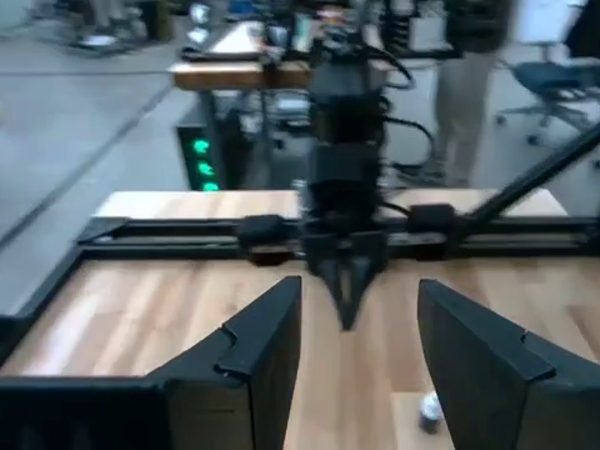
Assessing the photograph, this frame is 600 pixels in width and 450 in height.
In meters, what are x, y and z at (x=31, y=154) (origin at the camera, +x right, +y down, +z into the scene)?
(-1.878, -0.496, 2.979)

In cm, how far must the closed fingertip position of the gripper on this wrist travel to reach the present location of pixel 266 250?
28.4

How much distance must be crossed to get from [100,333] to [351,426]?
0.30 metres

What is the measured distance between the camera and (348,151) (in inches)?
12.73

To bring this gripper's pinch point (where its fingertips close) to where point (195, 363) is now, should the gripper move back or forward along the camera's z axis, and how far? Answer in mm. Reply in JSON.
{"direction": "back", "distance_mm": 46}

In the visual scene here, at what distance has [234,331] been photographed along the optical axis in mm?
73

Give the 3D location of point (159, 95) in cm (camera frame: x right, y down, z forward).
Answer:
(-133.3, -123.6, 397.5)

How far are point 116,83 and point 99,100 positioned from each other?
51.7cm

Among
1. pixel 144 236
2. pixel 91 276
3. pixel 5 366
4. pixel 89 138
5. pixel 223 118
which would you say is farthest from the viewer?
pixel 89 138

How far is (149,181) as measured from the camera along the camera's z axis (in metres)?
2.58

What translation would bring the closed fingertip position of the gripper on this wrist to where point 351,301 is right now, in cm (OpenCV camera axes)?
(2.4, 4.1, 21.3)

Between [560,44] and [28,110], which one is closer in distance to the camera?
[560,44]

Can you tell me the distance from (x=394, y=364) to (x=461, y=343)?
1.194ft

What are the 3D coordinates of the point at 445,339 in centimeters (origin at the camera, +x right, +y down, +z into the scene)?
(3.2, 2.5, 8.5)

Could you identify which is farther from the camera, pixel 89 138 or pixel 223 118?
pixel 89 138

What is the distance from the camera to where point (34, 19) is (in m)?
5.14

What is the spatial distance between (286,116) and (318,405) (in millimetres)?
2488

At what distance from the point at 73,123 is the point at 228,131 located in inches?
75.81

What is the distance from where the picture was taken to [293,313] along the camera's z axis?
0.282ft

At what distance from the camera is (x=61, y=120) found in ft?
11.54

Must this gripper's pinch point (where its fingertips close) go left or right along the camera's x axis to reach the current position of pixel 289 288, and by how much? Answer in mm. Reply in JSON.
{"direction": "left", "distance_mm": 21}

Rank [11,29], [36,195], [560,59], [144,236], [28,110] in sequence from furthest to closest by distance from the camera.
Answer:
[11,29] → [28,110] → [560,59] → [36,195] → [144,236]

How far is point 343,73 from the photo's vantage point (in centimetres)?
34.9

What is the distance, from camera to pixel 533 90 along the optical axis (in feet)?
9.02

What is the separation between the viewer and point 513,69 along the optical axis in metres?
2.90

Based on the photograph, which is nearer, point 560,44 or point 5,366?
point 5,366

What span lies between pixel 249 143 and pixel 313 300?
228.5 centimetres
